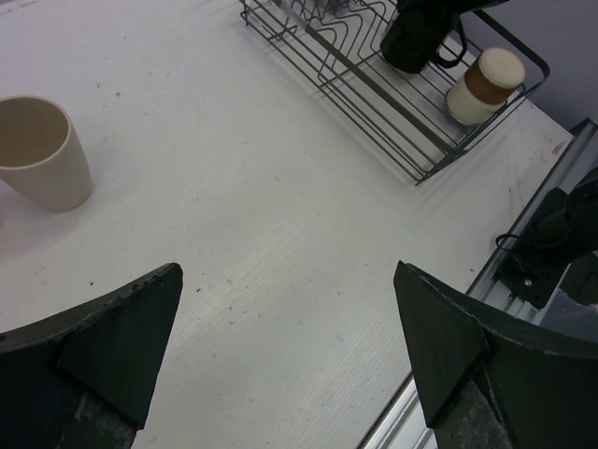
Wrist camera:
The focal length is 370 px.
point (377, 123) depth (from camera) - 21.1 in
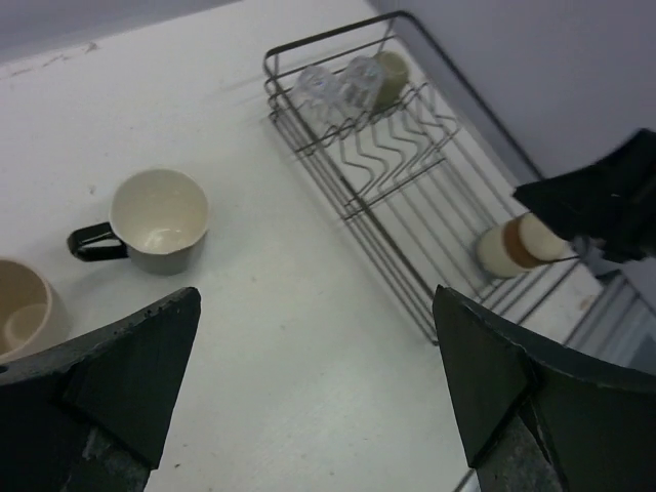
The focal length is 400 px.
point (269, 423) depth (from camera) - 16.4 in
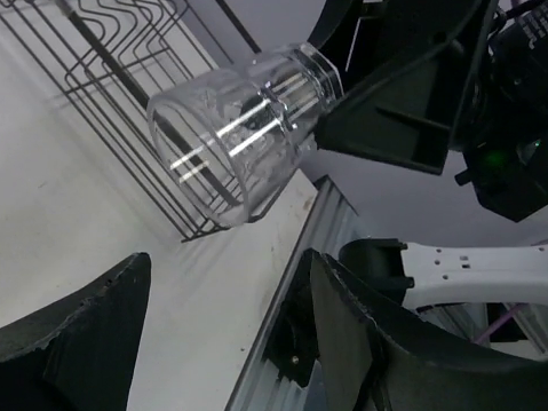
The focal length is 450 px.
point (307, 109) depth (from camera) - 7.8 in
